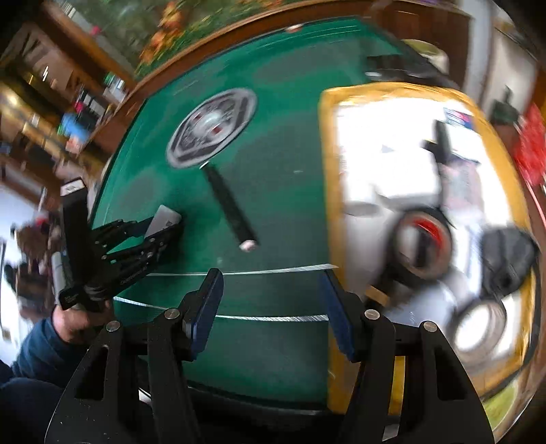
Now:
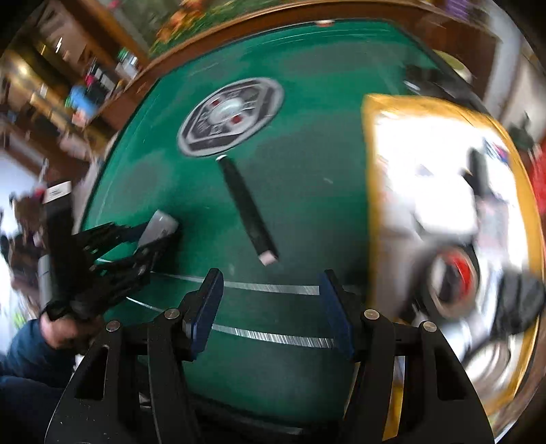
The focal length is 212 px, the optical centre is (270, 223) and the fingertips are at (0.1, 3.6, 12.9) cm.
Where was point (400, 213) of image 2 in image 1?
[360, 190]
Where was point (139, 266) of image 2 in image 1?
[146, 253]
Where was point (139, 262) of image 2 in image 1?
[146, 251]
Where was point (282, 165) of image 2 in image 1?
[258, 165]
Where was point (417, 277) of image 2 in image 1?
[386, 245]
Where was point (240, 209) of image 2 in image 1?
[223, 207]
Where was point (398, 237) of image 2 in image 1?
[361, 211]
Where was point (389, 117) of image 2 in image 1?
[347, 106]
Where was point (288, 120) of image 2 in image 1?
[261, 124]
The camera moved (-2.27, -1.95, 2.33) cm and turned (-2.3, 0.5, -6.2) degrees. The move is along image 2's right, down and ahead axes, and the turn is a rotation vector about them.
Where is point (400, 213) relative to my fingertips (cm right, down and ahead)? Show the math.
In image 1: (360, 190)
Lens distortion: too large to triangulate
Depth ≈ 13.6 cm
Right of the camera ≈ 9.7 cm
Down from the camera ≈ -0.7 cm
Offset = (right, down, depth) - fingertips = (9.7, -0.7, 13.6) - (0.1, 3.6, 12.9) = (9.6, -4.3, 0.7) cm
Is that point where the fingertips would close? no
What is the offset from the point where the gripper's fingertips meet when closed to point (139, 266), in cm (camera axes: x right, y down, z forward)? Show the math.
In image 1: (146, 253)
Lens distortion: too large to triangulate
Depth ≈ 17.5 cm
Right of the camera ≈ -12.8 cm
Down from the camera ≈ 4.2 cm
Offset = (right, down, depth) - fingertips = (-12.8, 4.2, 17.5) - (0.1, 3.6, 12.9) = (-12.9, 0.6, 4.6) cm
Is that point where the fingertips would close? no
